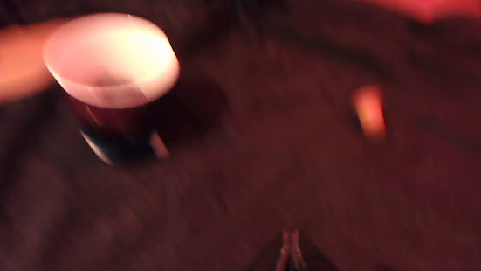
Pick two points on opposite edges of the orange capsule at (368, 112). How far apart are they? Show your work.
Physical span ≈ 2.8 cm
Edges: (354, 114), (382, 111)
Span in pixels = √((382 − 354)² + (114 − 111)²) = 28 px
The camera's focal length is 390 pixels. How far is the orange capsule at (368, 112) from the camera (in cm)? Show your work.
Depth = focal length × physical span ÷ span in pixels = 390 × 2.8 ÷ 28 = 39.0 cm
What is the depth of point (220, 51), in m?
0.410
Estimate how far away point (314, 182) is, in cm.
32.7
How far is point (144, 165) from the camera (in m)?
0.313
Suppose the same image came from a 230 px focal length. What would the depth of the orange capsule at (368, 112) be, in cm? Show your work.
Depth = focal length × physical span ÷ span in pixels = 230 × 2.8 ÷ 28 = 23.0 cm
